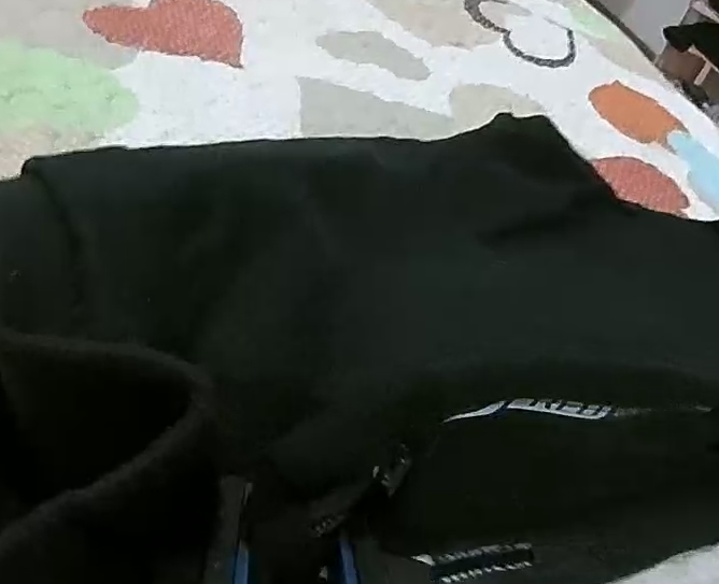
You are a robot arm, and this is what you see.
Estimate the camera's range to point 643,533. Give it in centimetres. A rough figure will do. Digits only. 20
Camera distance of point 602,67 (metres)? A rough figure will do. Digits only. 0.53
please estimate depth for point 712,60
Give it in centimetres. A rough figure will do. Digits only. 202
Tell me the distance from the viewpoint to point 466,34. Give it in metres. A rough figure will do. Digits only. 0.47
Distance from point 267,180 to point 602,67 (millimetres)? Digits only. 443
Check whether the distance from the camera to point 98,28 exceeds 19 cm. Yep.
